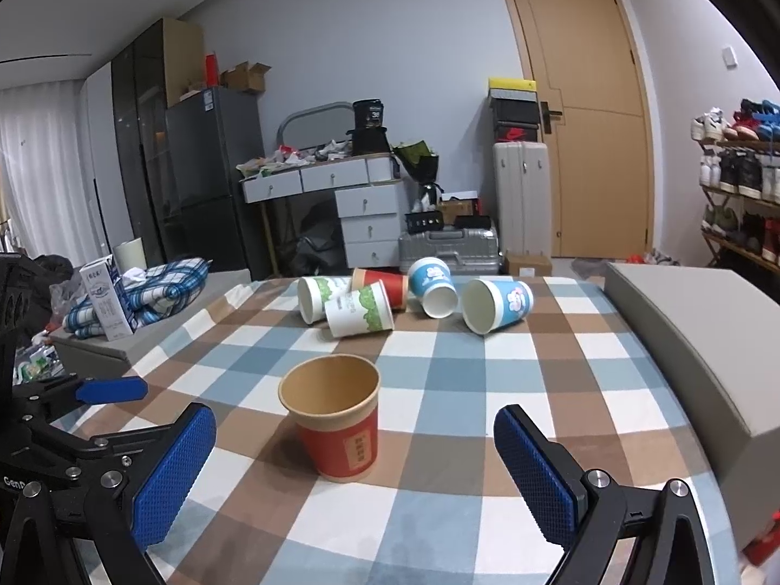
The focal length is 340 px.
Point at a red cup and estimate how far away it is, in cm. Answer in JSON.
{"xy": [330, 393], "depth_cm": 25.8}
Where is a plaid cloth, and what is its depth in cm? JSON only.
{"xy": [435, 545], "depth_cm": 17.3}
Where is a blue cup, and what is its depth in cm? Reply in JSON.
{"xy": [492, 306], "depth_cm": 38.2}
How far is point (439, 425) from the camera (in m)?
0.279
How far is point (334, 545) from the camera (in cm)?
18.3
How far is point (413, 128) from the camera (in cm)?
189.5
